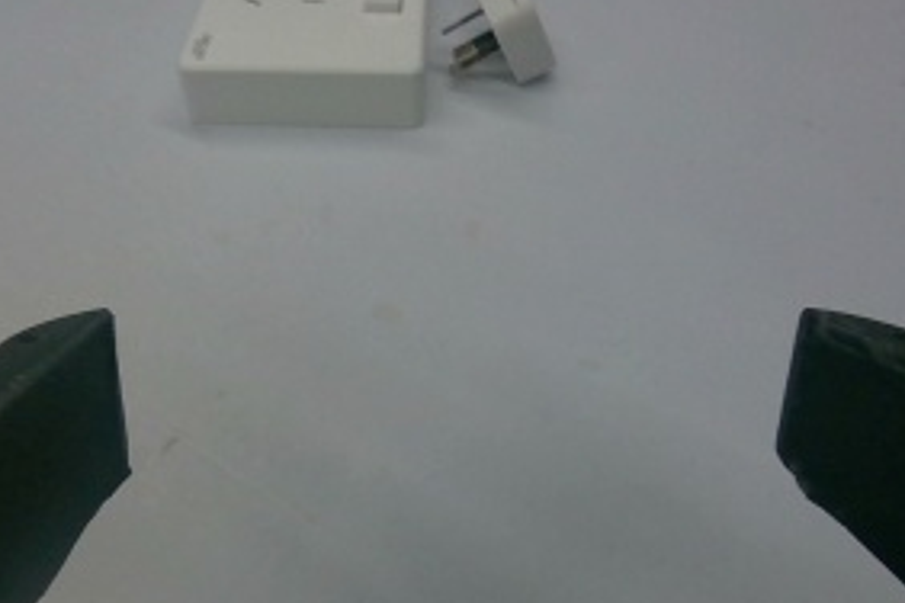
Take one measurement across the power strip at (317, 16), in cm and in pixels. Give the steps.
Real size ≈ 8.6 cm
Opposite edges: (197, 16), (425, 16)
Size in pixels = 425 − 197 = 228 px
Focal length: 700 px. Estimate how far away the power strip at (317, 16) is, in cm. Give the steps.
Distance from the camera = focal length × real size / size in pixels = 700 × 8.6 / 228 = 26.4 cm
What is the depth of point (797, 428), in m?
0.09
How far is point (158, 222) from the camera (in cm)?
22.9
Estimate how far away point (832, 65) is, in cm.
27.2
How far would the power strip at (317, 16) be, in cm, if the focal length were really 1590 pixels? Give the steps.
Distance from the camera = focal length × real size / size in pixels = 1590 × 8.6 / 228 = 60.0 cm
